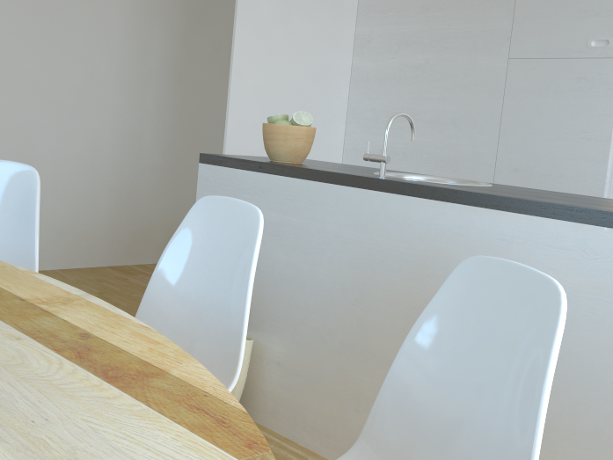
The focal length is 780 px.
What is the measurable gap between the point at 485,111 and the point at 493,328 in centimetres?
313

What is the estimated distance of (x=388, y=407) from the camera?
1411 millimetres

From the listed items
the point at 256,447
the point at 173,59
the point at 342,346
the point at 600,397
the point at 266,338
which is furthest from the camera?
the point at 173,59

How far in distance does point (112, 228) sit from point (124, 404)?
15.1 ft

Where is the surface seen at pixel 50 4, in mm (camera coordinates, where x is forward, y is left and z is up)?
(4832, 1622, 1428)

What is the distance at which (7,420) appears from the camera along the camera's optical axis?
2.83 feet

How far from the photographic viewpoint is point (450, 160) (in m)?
4.39

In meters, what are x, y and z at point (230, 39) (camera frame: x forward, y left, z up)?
(5.88, 0.58, 1.46)

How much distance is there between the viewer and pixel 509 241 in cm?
212

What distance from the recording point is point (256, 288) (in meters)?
2.86

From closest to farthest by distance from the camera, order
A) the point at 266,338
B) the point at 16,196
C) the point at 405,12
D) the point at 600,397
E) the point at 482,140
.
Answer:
the point at 600,397 → the point at 16,196 → the point at 266,338 → the point at 482,140 → the point at 405,12

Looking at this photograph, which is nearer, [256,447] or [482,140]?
[256,447]

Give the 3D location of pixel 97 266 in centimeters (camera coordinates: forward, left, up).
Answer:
(538, 146, -26)

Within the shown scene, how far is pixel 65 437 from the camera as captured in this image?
836 mm

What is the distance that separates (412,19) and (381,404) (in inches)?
139

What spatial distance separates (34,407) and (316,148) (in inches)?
156

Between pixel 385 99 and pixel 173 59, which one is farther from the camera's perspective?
pixel 173 59

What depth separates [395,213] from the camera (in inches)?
94.3

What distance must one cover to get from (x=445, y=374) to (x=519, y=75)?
10.1ft

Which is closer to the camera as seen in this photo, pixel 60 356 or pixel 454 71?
pixel 60 356

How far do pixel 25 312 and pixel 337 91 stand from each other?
3722mm

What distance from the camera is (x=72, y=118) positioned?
5.06 meters

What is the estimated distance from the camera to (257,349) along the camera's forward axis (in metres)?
2.86
